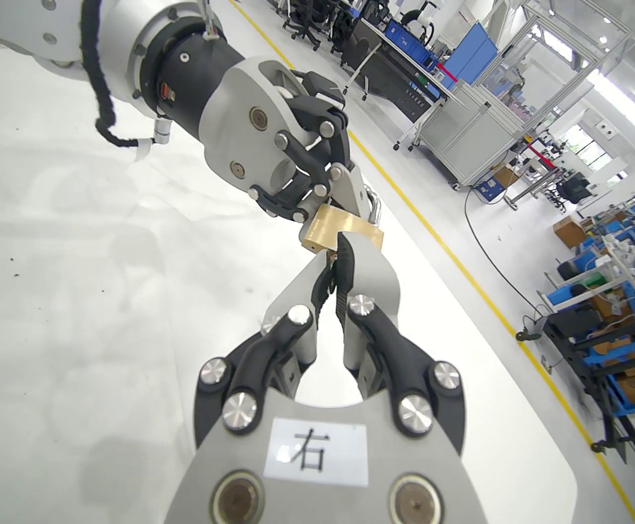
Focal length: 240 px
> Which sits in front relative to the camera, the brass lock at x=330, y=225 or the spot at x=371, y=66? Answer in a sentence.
It's the brass lock at x=330, y=225.
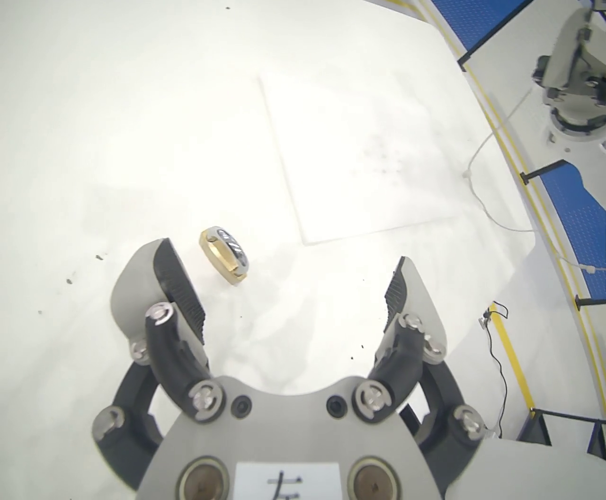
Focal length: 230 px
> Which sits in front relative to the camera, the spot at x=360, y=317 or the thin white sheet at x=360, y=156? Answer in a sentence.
It's the spot at x=360, y=317.
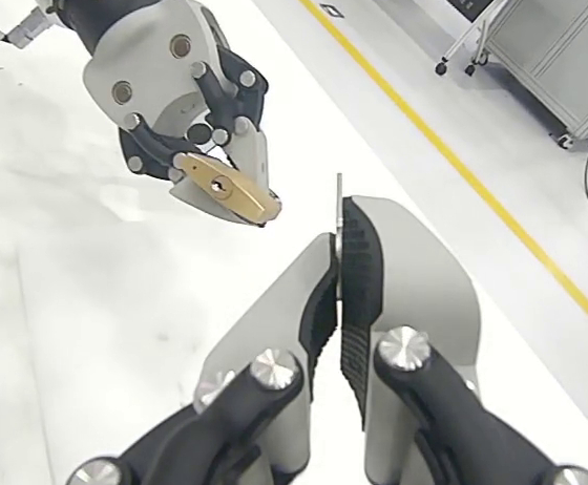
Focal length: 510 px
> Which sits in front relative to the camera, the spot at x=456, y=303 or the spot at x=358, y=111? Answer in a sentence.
It's the spot at x=456, y=303.
